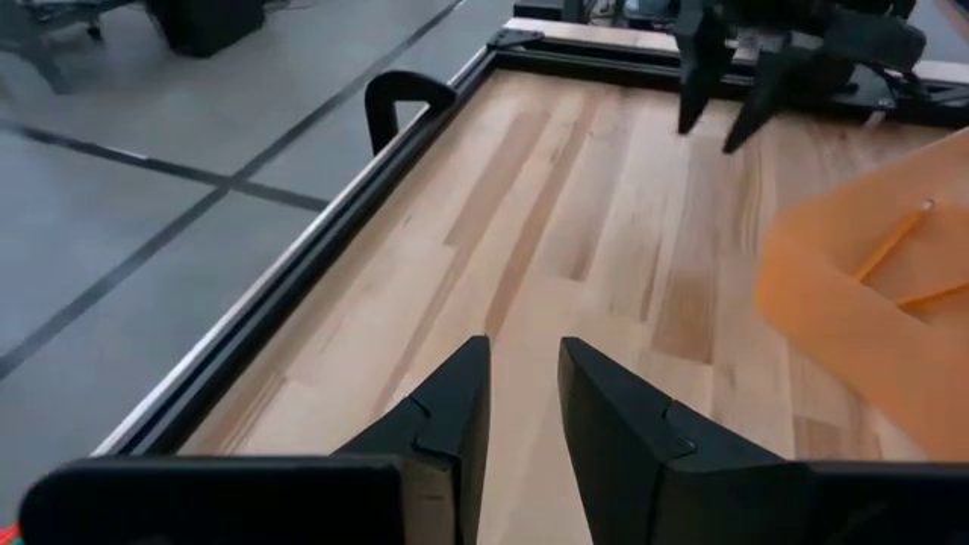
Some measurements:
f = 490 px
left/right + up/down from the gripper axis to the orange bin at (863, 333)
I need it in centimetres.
19.8 to the right; 6.6 down
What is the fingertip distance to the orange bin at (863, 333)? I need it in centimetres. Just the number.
25.6
